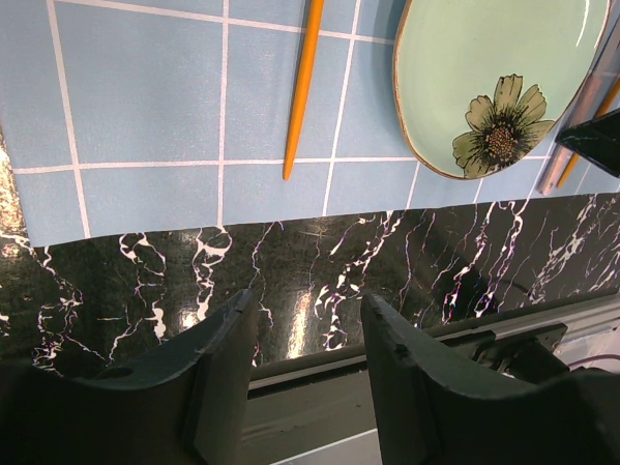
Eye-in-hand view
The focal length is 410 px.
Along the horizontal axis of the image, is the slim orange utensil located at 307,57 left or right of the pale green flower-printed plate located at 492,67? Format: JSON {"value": "left"}
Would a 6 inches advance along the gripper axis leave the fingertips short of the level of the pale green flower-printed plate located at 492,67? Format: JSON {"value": true}
